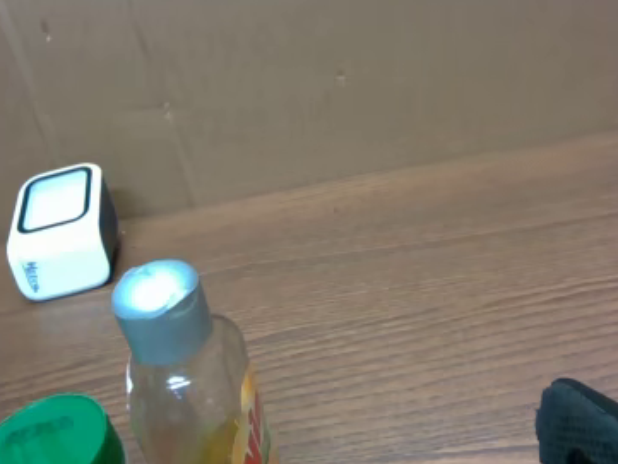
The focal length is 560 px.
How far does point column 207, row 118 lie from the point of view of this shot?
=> Approximately 60.8 centimetres.
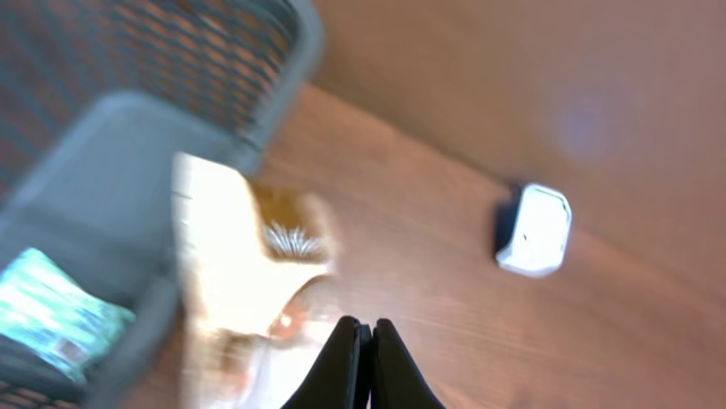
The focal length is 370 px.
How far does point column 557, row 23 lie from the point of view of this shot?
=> Approximately 43.8 centimetres.
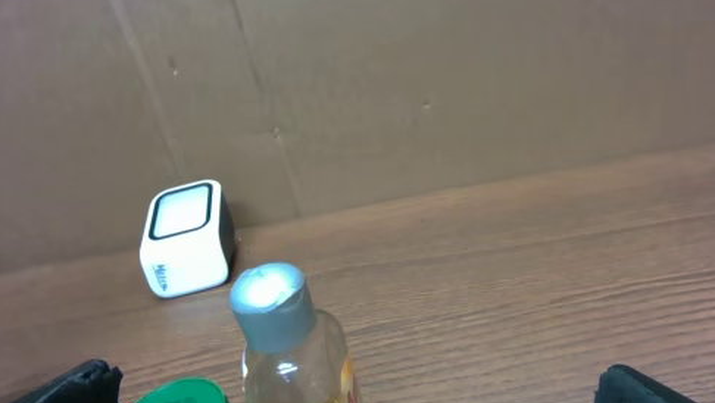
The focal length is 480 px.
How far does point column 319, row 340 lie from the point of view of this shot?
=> Approximately 20.0 centimetres.
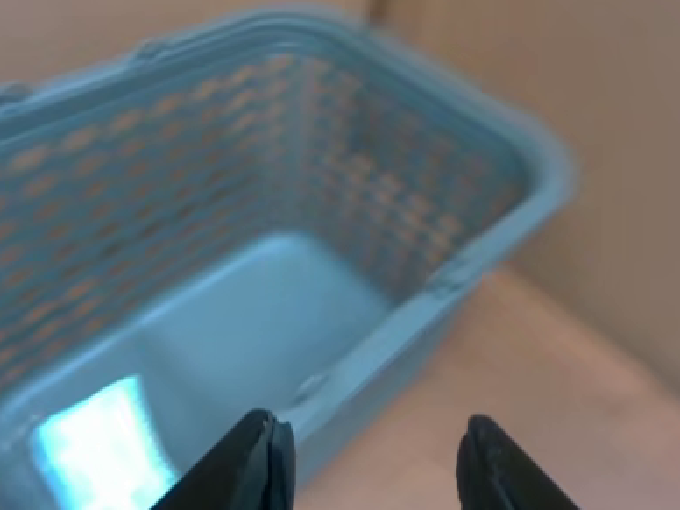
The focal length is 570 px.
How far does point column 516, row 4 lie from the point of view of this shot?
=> Approximately 56.3 centimetres.
